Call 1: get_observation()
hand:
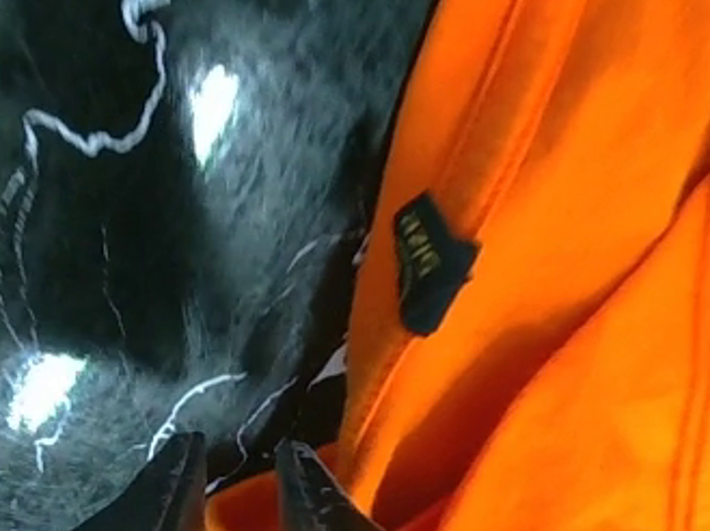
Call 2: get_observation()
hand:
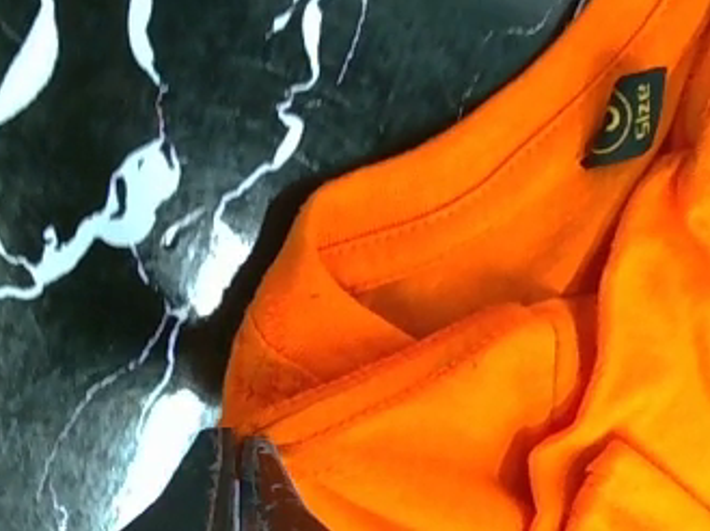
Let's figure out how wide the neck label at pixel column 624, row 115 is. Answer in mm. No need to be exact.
The neck label at pixel column 624, row 115: about 11 mm.
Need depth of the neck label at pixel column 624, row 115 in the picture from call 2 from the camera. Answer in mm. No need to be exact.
The camera is 162 mm from the neck label at pixel column 624, row 115 in the picture from call 2.
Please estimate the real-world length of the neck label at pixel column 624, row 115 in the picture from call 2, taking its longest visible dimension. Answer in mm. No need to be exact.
About 19 mm.
